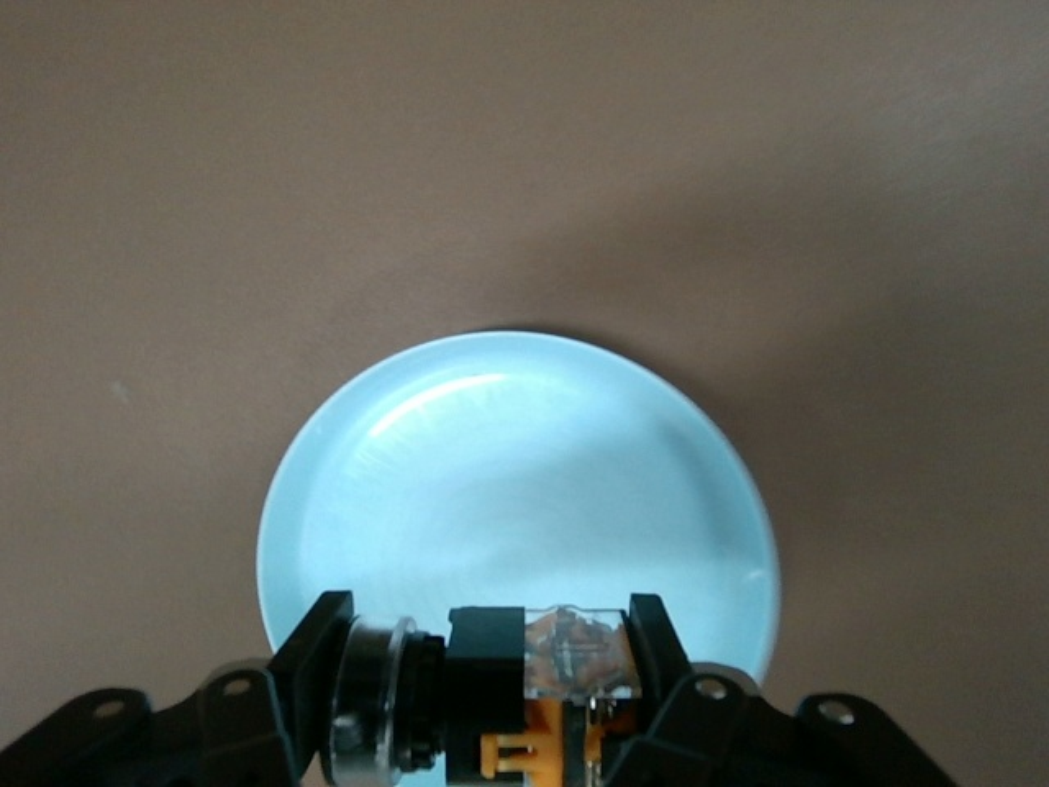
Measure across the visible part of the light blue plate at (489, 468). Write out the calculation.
Actual size: about 17.3 cm
Edges: (274, 481), (764, 513)
Size in pixels = sqrt((764 - 274)^2 + (513 - 481)^2) = 491 px
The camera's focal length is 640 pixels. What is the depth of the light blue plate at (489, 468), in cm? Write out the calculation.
Distance = focal length * actual size / size in pixels = 640 * 17.3 / 491 = 22.5 cm
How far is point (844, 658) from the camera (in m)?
0.240
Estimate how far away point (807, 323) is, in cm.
22.4
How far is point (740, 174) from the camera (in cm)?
21.8
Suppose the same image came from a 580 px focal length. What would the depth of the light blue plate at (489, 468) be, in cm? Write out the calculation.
Distance = focal length * actual size / size in pixels = 580 * 17.3 / 491 = 20.4 cm
